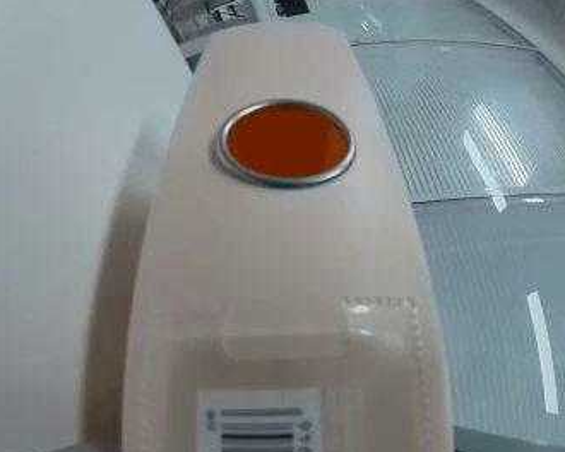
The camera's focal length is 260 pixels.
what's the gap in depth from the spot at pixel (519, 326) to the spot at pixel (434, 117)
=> 0.443 m.
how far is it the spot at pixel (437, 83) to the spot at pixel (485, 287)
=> 0.970 m.
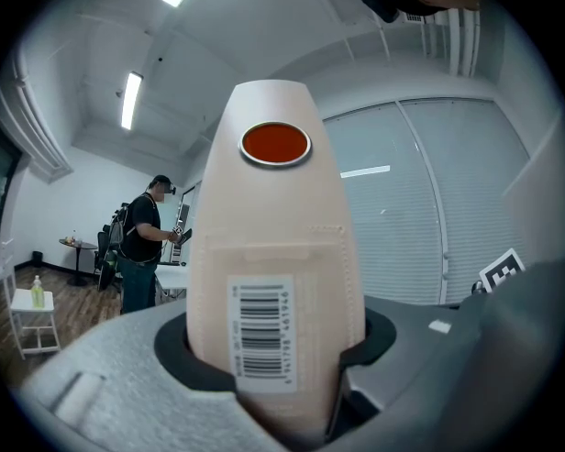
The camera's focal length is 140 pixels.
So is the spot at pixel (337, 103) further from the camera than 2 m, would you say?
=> No.
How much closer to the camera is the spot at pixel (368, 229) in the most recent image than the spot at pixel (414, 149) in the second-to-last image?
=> 0.138 m.
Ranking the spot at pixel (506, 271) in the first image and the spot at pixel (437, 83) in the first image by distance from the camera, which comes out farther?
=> The spot at pixel (437, 83) in the first image.
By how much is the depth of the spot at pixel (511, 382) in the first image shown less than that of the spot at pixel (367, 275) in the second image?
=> 0.249 m.
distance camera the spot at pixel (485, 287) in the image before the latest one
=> 0.594 m.
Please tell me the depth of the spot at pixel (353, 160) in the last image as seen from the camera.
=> 0.887 m.
